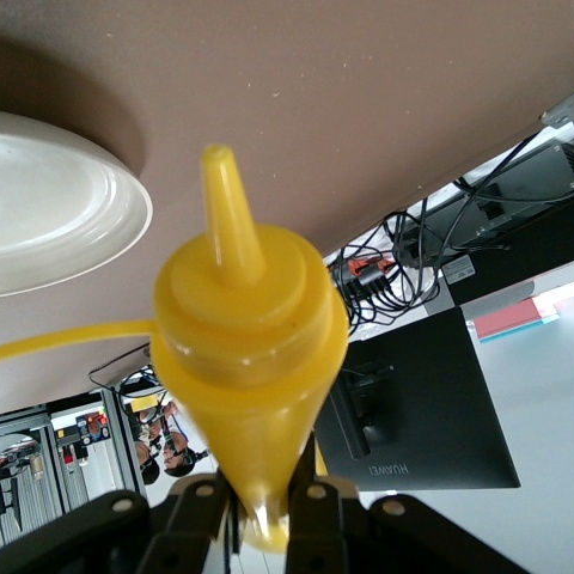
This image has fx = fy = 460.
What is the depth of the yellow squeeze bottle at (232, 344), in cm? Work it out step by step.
Real span ≈ 3.5 cm
Opposite edges: (154, 320), (334, 376)
Span in the image = √((334 - 154)² + (376 - 320)²) = 189 px
Distance = focal length × real span / span in the image = 460 × 3.5 / 189 = 8.5 cm
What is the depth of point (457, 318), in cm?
70.9
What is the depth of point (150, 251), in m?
0.435
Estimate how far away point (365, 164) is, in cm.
40.7
